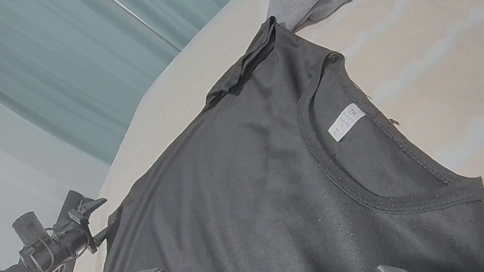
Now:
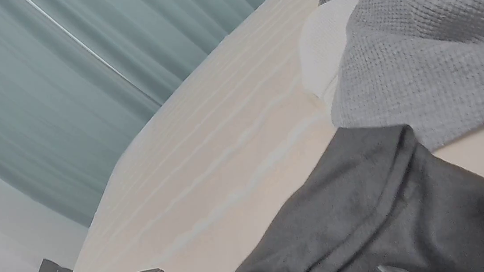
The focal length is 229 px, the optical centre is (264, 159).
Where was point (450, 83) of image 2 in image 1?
[288, 9]
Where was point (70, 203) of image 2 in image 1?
[95, 141]
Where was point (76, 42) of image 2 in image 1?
out of view
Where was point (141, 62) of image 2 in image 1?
[163, 13]
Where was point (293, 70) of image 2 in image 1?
[262, 14]
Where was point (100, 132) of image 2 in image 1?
[125, 75]
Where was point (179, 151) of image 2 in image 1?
[198, 66]
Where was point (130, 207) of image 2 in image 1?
[162, 106]
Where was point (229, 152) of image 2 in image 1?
[226, 55]
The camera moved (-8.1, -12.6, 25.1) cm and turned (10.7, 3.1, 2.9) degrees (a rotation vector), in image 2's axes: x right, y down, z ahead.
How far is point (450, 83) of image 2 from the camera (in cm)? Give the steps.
In image 1: (288, 9)
Lens distortion: too large to triangulate
Estimated depth ≈ 8.9 cm
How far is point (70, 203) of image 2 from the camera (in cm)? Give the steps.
In image 1: (95, 141)
Lens distortion: too large to triangulate
Estimated depth ≈ 175.7 cm
